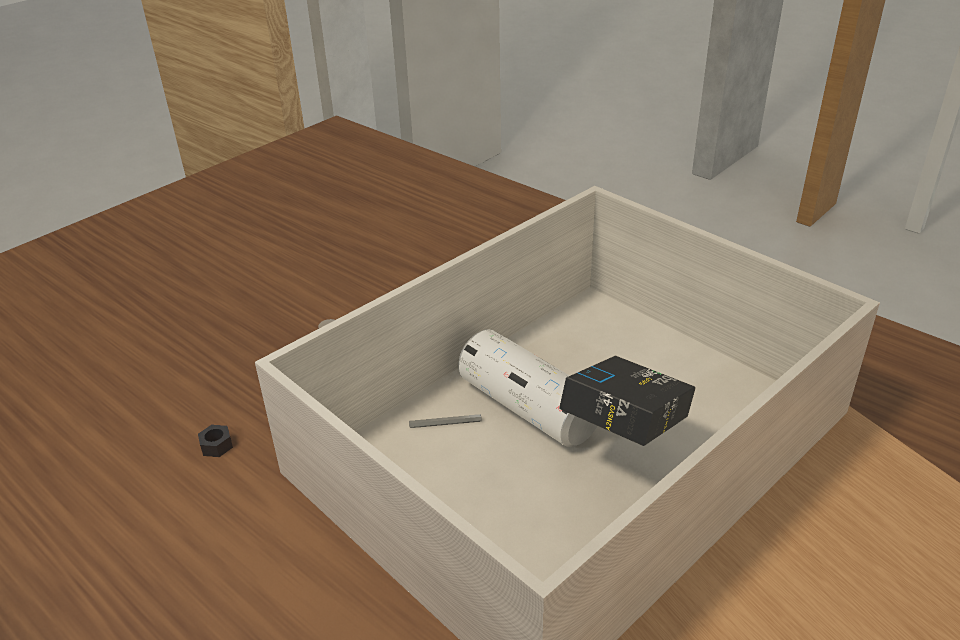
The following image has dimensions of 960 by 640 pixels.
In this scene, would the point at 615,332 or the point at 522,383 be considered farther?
the point at 615,332

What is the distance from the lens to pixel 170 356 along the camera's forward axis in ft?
2.83

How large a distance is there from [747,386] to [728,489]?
0.636 ft

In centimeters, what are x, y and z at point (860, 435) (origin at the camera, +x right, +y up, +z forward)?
(32.9, -10.0, 74.4)

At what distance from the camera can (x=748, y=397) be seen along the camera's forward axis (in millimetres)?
783

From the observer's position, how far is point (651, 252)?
33.35 inches

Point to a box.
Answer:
(627, 399)

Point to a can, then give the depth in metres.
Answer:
(522, 385), 0.736 metres

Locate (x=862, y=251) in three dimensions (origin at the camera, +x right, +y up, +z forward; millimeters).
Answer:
(972, 174, 2186)

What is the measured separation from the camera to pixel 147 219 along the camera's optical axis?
1095mm

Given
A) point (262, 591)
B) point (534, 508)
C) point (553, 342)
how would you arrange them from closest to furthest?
1. point (262, 591)
2. point (534, 508)
3. point (553, 342)

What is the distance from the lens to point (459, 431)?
757 mm

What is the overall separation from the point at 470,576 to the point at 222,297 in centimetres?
52.9

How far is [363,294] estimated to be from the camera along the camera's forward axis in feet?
3.10

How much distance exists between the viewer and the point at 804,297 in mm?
739

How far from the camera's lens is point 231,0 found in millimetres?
1523

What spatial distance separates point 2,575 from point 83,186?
2.21 m

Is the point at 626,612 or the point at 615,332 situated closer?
the point at 626,612

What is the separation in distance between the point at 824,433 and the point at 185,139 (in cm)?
155.7
